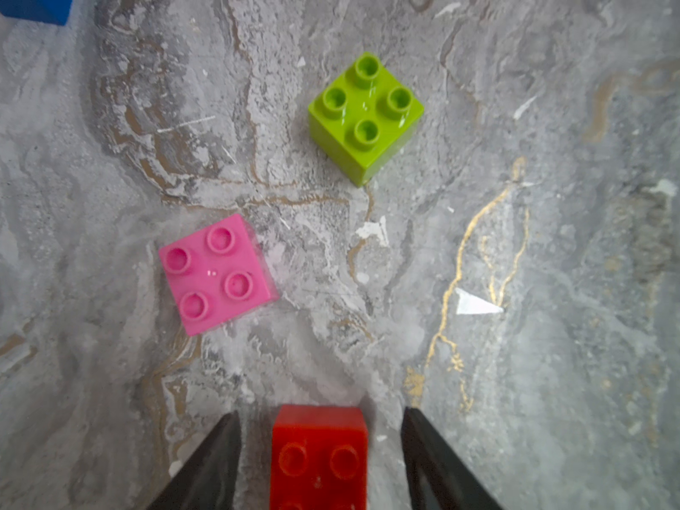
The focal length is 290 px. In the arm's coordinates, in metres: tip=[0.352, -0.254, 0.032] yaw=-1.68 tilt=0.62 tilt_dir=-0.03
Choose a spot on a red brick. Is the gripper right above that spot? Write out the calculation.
Red brick: pixel (318, 454)
Spot straight below the gripper: (321, 423)
Error right in the picture ≈ -0.001 m
Error up in the picture ≈ -0.007 m
Picture right, in the arm's axes = (cos(yaw), sin(yaw)) = (cos(-1.68), sin(-1.68)) = (-0.109, -0.994)
Picture up, in the arm's axes = (-sin(yaw), cos(yaw)) = (0.994, -0.109)
Move = error right × picture right + error up × picture up = -0.001 × (-0.109, -0.994) + (-0.007) × (0.994, -0.109) = (-0.007, 0.002) m
New position = tip + move = (0.352, -0.254) + (-0.007, 0.002) = (0.345, -0.252) m
Distance to move = √((-0.007)² + 0.002²) = 0.007 m
Lined up (within 0.02 m)? 0.007 < 0.02, so yes
